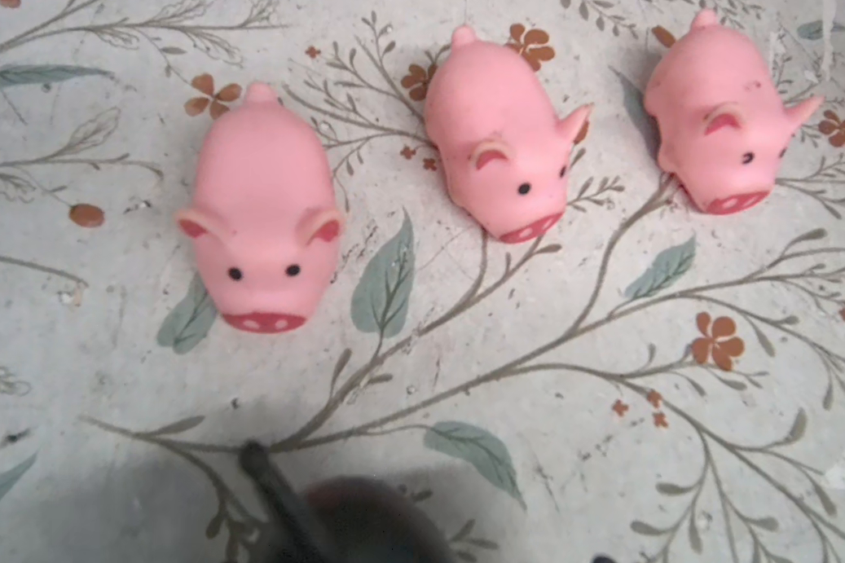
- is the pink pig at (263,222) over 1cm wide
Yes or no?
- Yes.
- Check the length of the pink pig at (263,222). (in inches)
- 1.8in.
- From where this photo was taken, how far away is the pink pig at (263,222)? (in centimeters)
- 11.1cm.
